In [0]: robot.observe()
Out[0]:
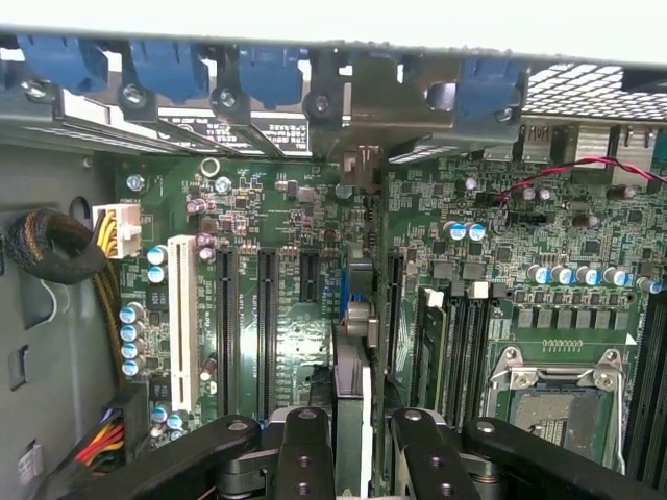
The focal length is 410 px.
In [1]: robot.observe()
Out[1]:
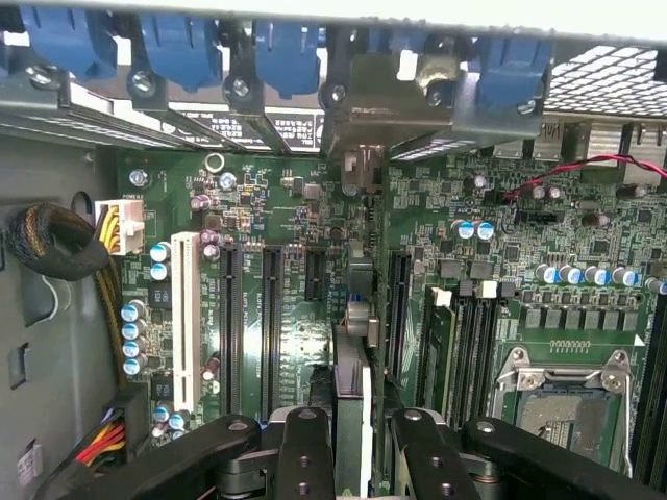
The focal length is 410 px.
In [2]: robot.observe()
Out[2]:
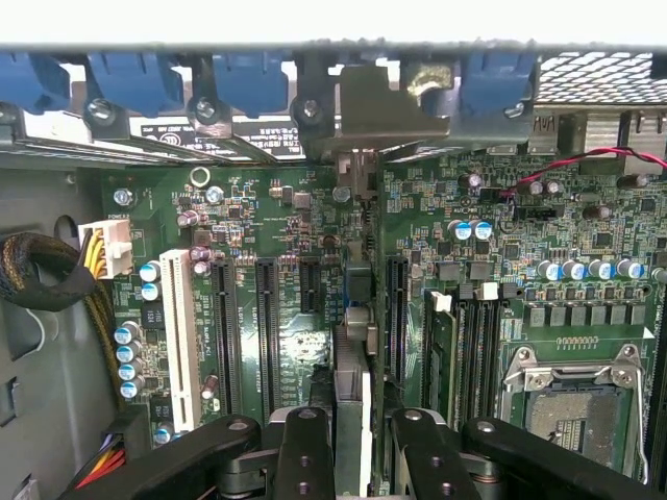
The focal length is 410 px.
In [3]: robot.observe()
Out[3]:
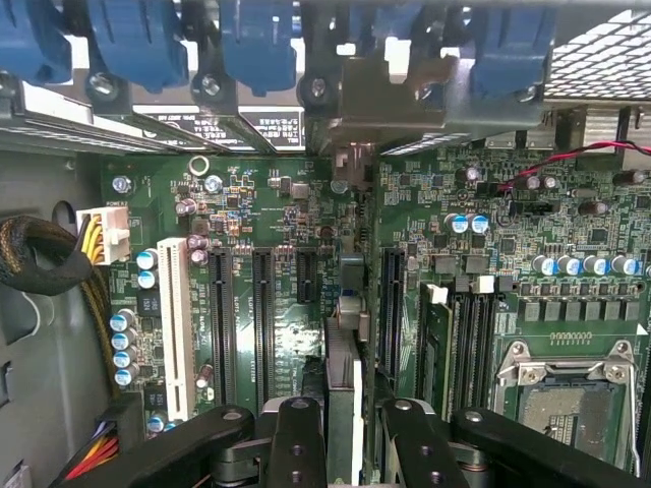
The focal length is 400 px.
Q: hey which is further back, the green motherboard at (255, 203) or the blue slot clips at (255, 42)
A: the green motherboard
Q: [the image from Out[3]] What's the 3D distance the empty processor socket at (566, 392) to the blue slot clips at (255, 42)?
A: about 23 centimetres
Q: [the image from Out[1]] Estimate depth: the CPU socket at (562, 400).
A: about 22 centimetres
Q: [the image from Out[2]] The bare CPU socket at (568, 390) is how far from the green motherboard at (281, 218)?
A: about 17 centimetres
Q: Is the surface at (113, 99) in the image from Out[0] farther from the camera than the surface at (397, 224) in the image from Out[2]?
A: no
